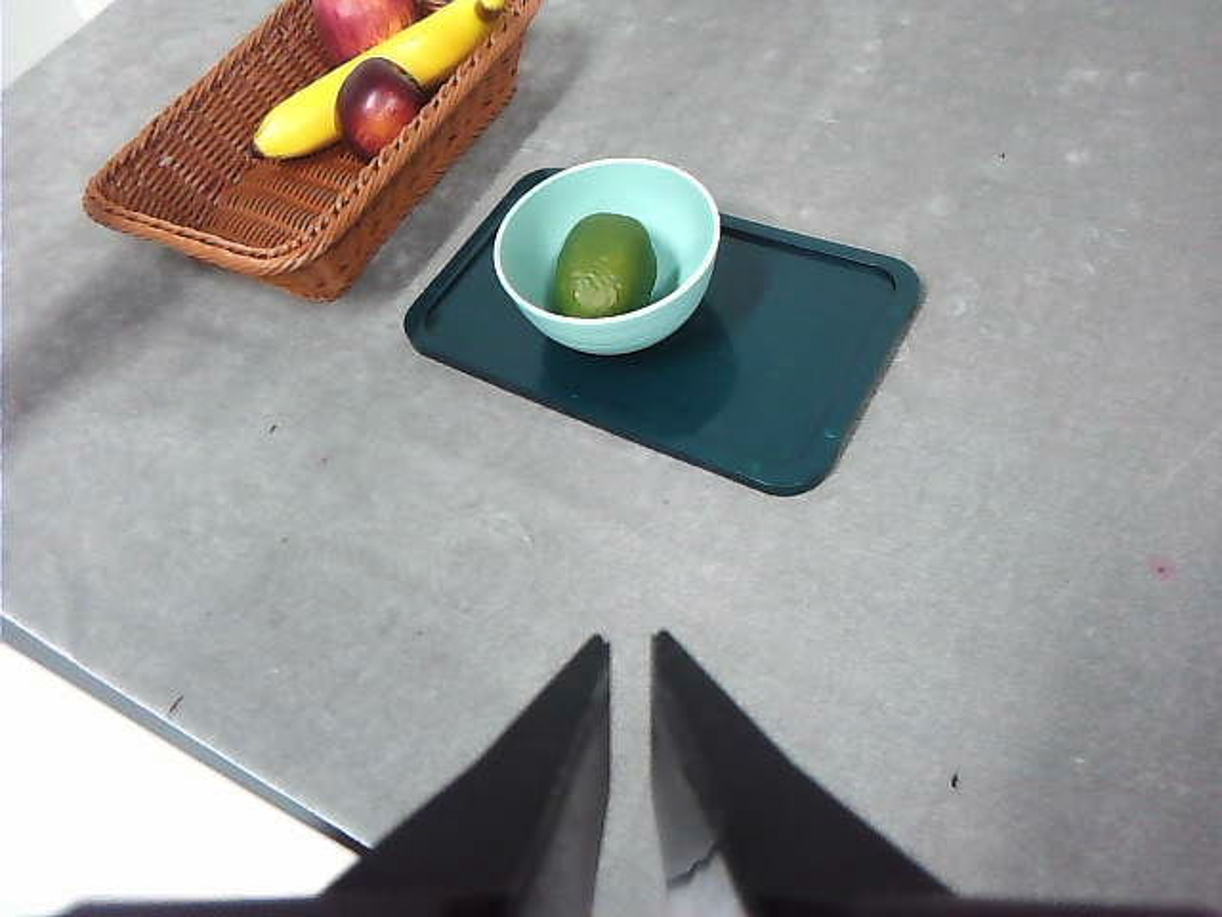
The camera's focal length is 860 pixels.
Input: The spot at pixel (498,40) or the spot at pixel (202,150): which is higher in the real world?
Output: The spot at pixel (498,40)
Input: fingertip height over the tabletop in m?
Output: Approximately 0.251 m
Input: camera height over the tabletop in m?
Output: Approximately 0.370 m
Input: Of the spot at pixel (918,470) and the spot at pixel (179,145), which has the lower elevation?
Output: The spot at pixel (918,470)
